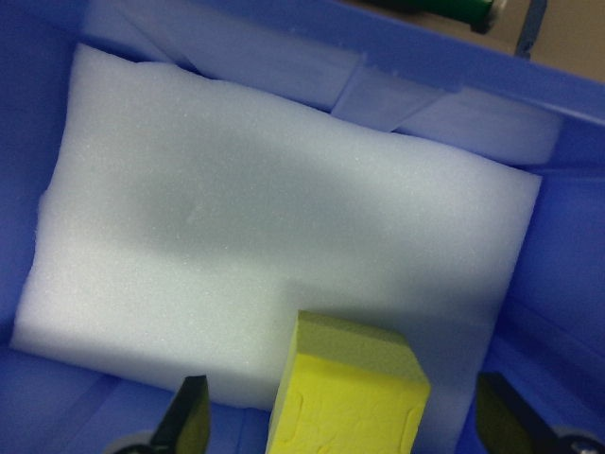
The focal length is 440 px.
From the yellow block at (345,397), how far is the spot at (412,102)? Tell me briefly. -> Approximately 12.5 cm.
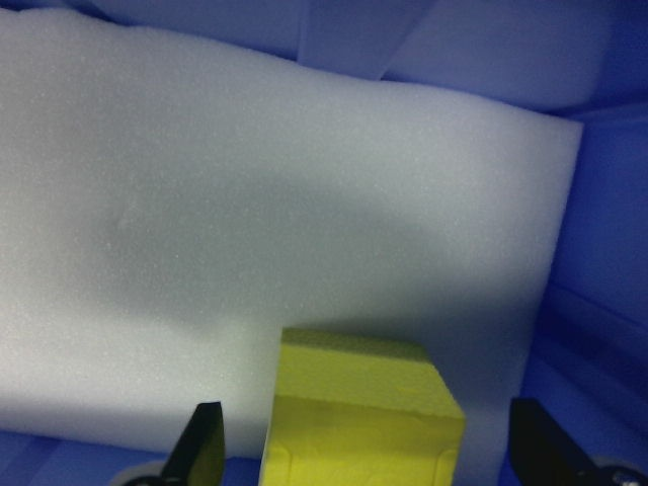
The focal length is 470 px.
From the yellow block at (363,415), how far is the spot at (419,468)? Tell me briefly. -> Approximately 2.6 cm.
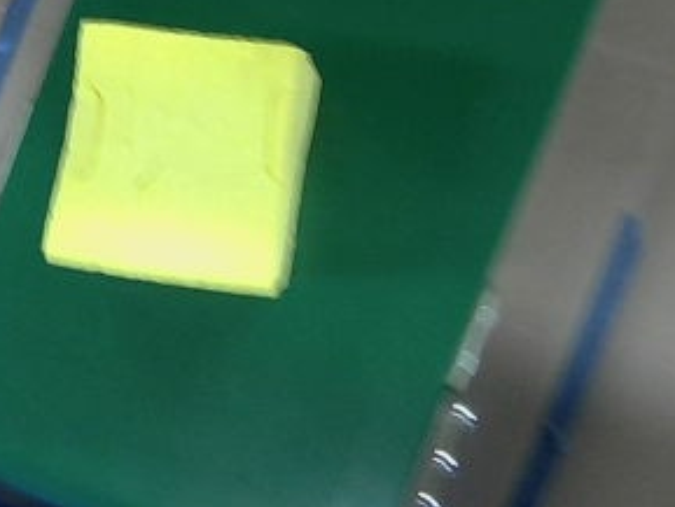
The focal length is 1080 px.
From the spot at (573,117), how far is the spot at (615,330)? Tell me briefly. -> Approximately 8.9 cm.
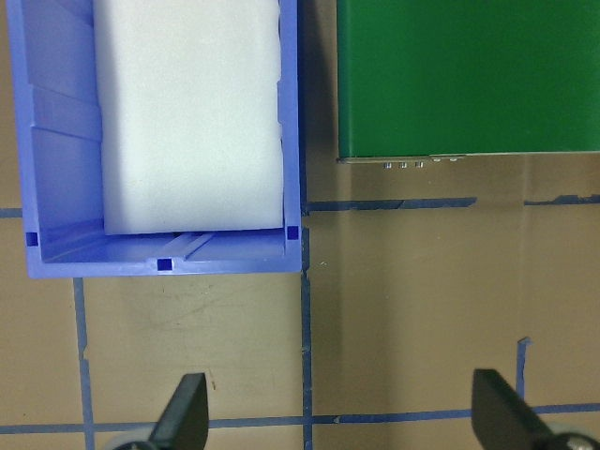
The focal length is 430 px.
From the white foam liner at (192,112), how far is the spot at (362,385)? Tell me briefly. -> Approximately 33.9 cm.
